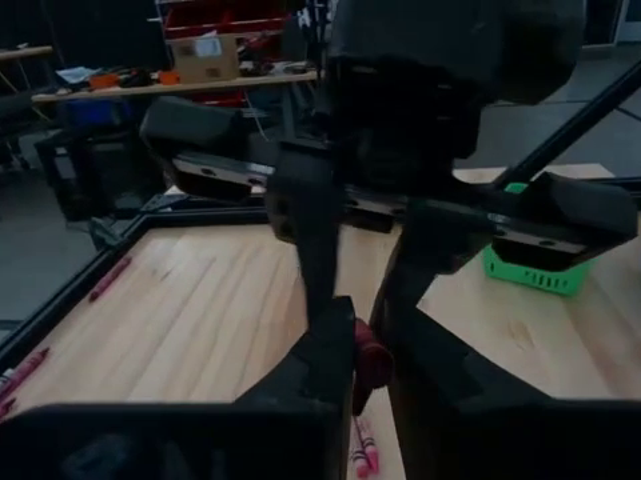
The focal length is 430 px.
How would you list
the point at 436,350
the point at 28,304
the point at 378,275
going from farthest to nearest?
the point at 28,304, the point at 378,275, the point at 436,350

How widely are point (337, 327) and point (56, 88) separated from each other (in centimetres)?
334.1

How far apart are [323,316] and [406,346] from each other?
0.020m

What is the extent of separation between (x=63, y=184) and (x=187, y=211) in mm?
2549

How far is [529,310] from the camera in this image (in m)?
0.411

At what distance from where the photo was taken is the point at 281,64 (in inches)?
105.24

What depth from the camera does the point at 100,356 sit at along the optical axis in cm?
41.6

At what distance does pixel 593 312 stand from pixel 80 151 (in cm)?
288.3

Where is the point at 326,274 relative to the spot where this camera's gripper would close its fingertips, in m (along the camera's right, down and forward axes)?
(-0.011, -0.008, 0.045)

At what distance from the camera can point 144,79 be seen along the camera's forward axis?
8.664ft

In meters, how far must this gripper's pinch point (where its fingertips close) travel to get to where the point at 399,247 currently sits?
0.049

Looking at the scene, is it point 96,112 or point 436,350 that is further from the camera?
point 96,112

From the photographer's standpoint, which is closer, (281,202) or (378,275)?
(281,202)

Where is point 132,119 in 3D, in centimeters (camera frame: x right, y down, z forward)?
(-124.4, -80.1, 290.3)

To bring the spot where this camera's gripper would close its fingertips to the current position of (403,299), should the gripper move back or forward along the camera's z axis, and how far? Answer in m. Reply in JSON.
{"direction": "forward", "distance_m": 0.044}

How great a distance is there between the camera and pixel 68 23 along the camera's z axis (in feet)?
11.864

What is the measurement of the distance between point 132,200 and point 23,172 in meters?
1.875

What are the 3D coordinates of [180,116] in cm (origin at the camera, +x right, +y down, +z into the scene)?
(-5.1, -4.5, 15.9)

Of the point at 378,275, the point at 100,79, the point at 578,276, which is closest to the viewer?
the point at 578,276

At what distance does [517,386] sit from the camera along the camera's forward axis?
2.45 inches

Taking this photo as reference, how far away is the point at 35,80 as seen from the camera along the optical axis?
3.546 meters

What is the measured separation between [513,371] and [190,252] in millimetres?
417

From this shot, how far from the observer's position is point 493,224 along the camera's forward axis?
14.7 centimetres

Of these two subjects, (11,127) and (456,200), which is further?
(11,127)

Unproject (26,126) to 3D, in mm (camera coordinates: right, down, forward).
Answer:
(-2377, -921, 3544)

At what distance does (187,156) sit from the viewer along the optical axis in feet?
0.545

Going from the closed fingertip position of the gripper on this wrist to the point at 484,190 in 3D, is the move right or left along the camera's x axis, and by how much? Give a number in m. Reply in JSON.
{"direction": "right", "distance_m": 0.049}
